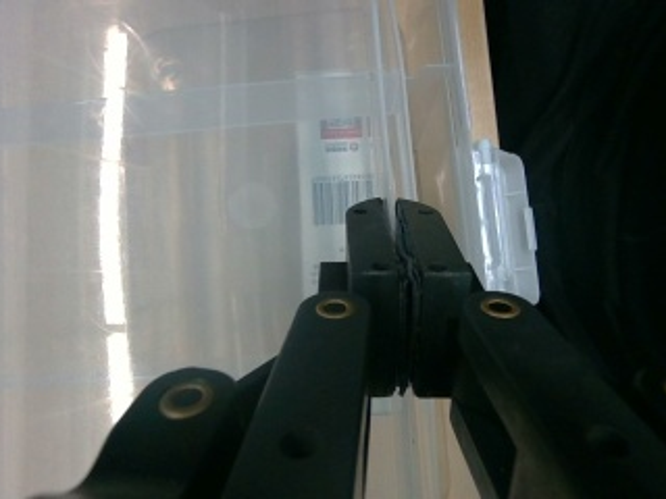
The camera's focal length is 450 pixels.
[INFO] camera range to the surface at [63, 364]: 8.8 inches
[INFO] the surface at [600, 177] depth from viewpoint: 11.2 inches
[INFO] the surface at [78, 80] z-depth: 9.6 inches
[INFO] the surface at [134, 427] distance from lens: 2.3 inches
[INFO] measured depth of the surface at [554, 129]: 12.6 inches
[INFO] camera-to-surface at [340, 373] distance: 2.5 inches
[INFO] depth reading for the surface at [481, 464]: 2.8 inches
